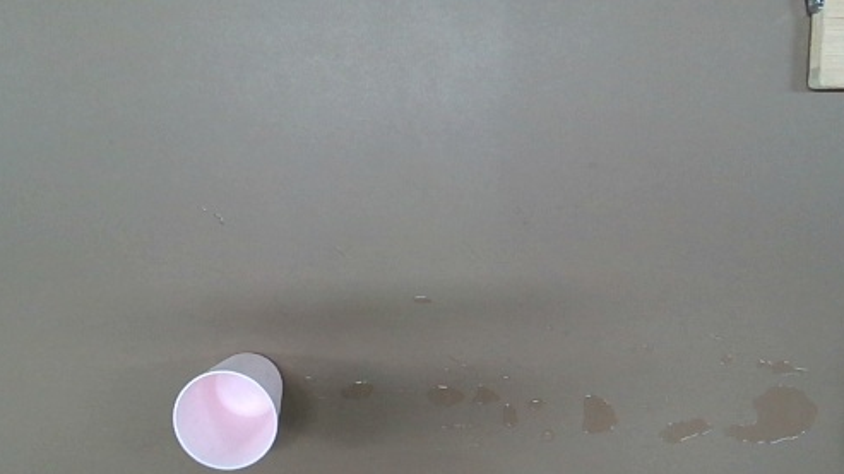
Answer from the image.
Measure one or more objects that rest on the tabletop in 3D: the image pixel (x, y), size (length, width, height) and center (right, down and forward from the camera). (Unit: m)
white cup: [226, 418]; [0.080, 0.076, 0.075]; [-0.150, 0.129, 0.525] m

